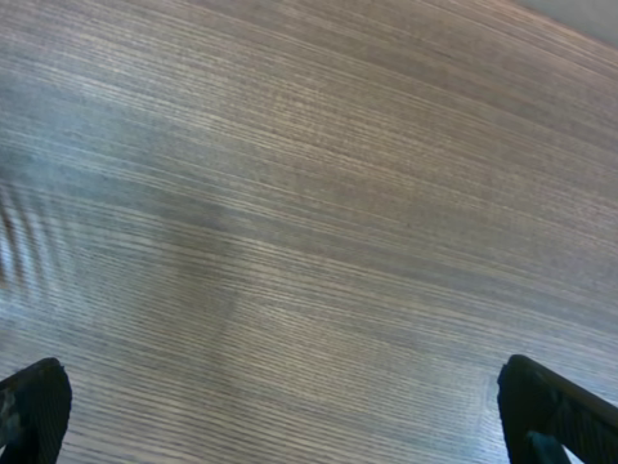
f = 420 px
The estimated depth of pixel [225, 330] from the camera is 23.0 centimetres.
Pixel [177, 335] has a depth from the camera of 22.3 centimetres.
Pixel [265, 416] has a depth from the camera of 22.5 centimetres.
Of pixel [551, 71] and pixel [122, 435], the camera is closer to pixel [122, 435].
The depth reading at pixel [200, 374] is 22.1 centimetres.
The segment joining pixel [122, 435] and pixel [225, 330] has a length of 7.3 centimetres.
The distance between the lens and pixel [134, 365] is 21.4 centimetres.
